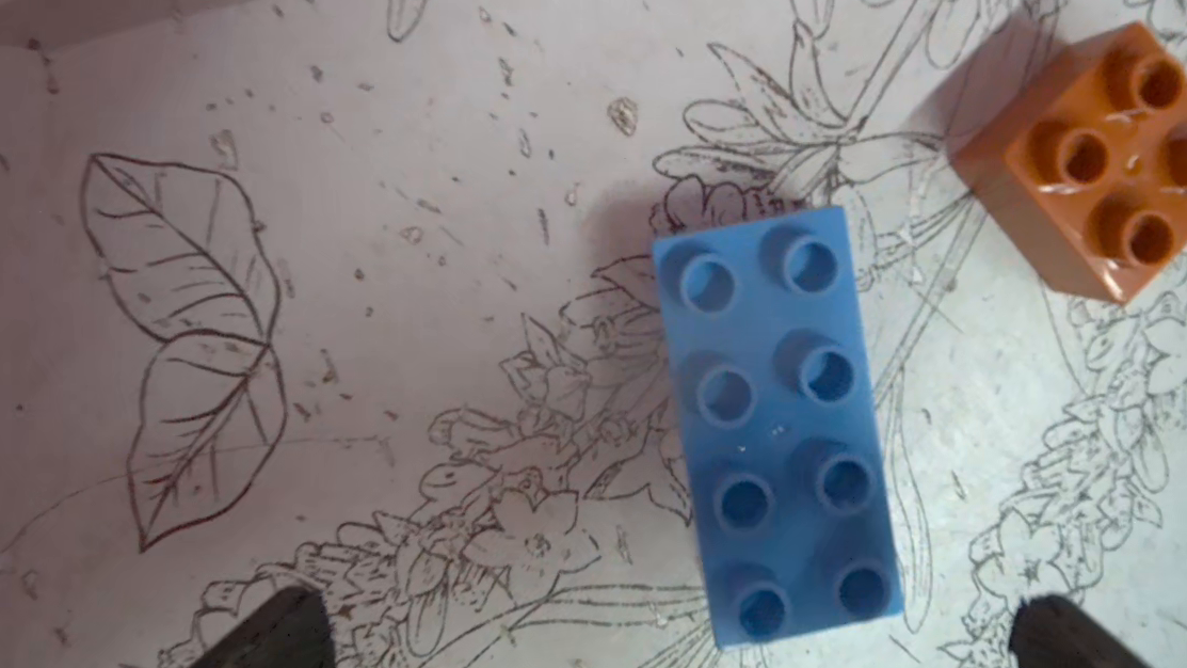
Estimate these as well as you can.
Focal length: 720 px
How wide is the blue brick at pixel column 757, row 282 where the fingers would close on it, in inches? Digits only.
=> 1.2
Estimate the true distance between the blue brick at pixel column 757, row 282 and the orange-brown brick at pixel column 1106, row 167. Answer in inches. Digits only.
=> 2.3
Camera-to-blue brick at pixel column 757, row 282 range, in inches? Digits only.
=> 4.5
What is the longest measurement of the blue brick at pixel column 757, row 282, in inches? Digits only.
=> 2.4
